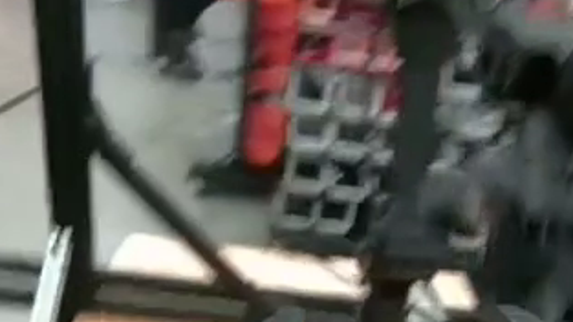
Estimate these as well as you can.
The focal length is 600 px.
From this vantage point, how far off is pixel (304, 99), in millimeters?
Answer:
about 2286mm
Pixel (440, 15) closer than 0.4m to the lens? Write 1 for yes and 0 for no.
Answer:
0
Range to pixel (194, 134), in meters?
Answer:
about 3.443m
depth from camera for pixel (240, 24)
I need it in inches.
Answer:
about 104.0in
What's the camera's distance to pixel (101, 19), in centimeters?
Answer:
about 552.1cm
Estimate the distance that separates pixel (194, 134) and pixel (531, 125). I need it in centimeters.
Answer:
about 315.9cm
